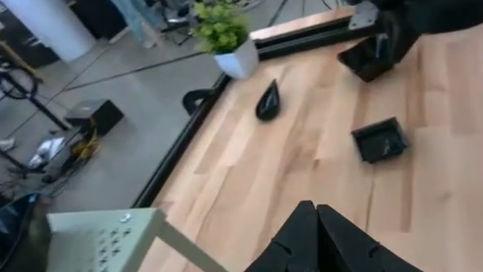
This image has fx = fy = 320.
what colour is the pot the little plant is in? the plant's pot is white.
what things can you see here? i can see a wooden tabletop, a small potted plant, a couple of small black trays, a dark teardrop-shaped object, a pale metal piece with holes in it, and part of a bike in the background.
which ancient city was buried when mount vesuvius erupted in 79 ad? pompeii was buried by that eruption, along with nearby herculaneum.
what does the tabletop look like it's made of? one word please wood
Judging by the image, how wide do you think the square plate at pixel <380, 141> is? 5.8 centimetres
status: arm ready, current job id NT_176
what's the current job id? it's NT_176
